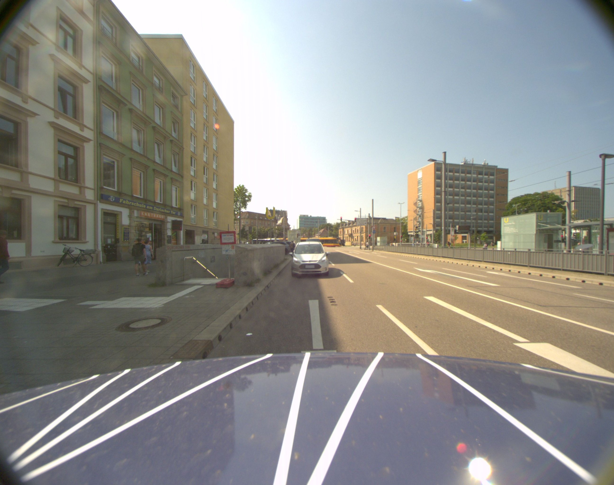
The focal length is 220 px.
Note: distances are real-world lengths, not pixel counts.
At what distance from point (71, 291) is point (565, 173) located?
1278 inches

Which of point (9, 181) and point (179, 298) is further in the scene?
point (9, 181)

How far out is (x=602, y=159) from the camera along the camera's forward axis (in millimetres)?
8402

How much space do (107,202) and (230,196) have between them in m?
22.6

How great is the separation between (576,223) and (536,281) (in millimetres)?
13533

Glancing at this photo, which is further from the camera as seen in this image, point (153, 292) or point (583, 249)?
point (583, 249)

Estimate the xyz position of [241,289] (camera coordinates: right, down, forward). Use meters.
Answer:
(-2.18, 1.46, 6.97)

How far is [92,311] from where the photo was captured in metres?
5.07

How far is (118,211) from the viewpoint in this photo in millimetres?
14967

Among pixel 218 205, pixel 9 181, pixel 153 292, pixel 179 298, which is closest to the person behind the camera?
pixel 179 298

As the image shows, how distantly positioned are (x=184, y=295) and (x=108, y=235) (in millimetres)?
12957

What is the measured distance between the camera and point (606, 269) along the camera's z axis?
815 cm

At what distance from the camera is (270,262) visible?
11.3 m

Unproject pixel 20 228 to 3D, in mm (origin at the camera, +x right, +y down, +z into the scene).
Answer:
(-13353, -741, 9998)

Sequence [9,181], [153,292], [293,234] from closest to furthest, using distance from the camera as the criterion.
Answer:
1. [153,292]
2. [9,181]
3. [293,234]

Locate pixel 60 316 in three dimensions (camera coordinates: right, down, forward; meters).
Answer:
(-5.46, 1.58, 4.76)

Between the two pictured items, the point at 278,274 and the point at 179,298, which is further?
the point at 278,274

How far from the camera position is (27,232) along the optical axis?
10.1m

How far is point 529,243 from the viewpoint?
71.9 ft

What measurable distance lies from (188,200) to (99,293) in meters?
18.9

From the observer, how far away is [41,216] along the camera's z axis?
1067 centimetres

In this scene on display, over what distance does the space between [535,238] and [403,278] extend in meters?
22.2

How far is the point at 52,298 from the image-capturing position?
6.15 m
